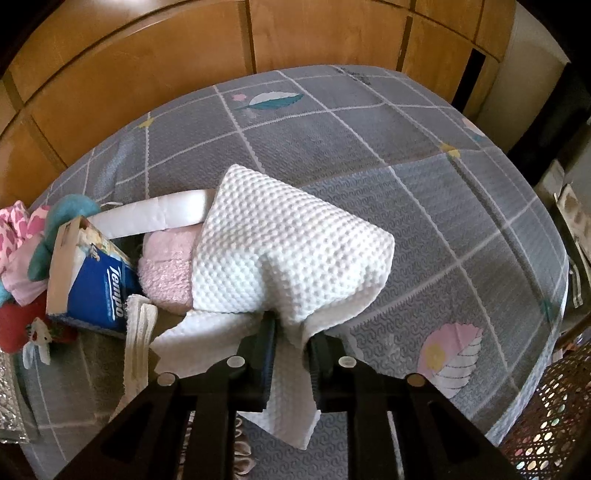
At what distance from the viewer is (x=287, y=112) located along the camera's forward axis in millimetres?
213

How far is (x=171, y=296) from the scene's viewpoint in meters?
0.104

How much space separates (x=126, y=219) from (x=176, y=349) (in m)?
0.071

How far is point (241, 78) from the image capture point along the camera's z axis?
26.2 cm

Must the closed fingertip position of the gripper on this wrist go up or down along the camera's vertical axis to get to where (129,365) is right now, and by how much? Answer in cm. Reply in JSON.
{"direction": "down", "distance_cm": 2.0}

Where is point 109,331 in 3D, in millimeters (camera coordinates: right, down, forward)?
(-92, 38, 84)

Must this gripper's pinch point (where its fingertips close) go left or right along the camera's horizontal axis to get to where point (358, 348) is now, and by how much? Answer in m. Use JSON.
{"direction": "right", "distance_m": 0.036}

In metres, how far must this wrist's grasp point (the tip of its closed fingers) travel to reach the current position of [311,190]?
0.092

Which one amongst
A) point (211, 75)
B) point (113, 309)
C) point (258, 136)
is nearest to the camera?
point (113, 309)

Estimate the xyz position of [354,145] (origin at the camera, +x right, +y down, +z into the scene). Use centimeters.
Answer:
(5.9, -10.4, 18.7)

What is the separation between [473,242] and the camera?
143 millimetres

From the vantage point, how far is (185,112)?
0.730ft

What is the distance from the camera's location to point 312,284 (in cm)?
9.5

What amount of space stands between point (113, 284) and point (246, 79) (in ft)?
1.080

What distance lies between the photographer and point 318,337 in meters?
0.089

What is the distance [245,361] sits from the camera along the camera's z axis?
2.89 inches

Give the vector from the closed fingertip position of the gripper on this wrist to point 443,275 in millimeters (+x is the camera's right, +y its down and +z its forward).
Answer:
(105, -24, 2)

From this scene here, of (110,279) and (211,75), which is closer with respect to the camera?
(110,279)

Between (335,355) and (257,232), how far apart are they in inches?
2.34

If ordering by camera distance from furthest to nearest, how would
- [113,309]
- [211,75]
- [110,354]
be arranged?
[211,75] > [110,354] > [113,309]

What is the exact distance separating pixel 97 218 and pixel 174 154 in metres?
0.135

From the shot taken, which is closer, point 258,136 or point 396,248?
point 396,248

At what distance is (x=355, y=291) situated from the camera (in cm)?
9.8

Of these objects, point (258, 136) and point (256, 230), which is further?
point (258, 136)

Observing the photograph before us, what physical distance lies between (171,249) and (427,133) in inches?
11.18

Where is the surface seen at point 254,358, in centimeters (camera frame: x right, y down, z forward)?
(-1.3, 3.6, 7.5)

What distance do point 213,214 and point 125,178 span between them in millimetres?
166
